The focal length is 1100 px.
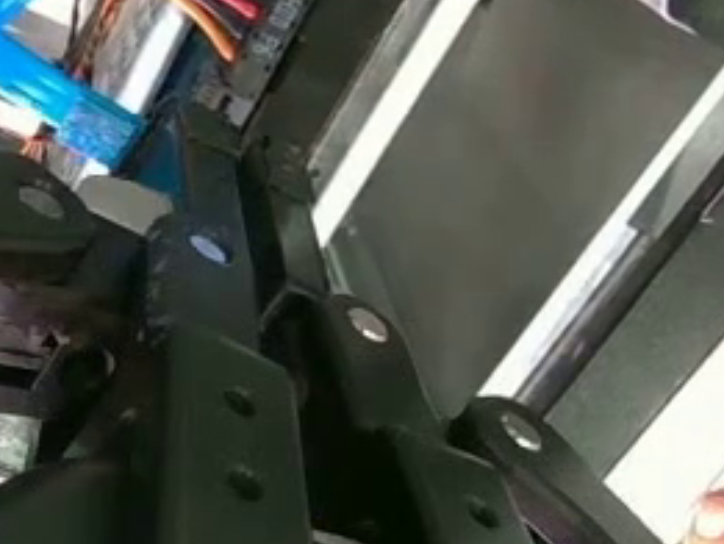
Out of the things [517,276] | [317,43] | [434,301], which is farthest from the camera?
[434,301]

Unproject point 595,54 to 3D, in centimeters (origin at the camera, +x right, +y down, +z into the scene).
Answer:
(4.9, -4.7, 24.7)

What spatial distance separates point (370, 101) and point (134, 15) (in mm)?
69

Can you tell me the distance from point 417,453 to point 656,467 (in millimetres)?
373

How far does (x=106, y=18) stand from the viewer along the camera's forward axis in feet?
0.814

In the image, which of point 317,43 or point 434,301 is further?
point 434,301

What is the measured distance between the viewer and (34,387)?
11.3 centimetres

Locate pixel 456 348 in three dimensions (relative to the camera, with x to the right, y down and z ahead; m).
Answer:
(0.020, 0.017, 0.258)

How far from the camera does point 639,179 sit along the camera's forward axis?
0.616ft

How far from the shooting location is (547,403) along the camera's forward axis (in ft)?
0.653

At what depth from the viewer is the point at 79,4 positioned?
27.9cm

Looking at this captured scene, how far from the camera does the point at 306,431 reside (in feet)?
0.392

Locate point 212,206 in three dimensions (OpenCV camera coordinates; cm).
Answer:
(-1.8, -0.8, 13.3)

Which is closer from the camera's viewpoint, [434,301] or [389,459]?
[389,459]

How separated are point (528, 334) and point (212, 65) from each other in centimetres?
7.1

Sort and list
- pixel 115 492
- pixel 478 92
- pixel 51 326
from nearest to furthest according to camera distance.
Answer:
pixel 115 492 → pixel 51 326 → pixel 478 92

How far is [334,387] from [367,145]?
0.078 meters

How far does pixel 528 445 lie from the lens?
12.7 centimetres

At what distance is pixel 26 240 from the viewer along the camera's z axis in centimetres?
10.3

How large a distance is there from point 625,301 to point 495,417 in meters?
0.070

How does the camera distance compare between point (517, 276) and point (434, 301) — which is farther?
point (434, 301)

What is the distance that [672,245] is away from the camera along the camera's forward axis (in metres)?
0.188
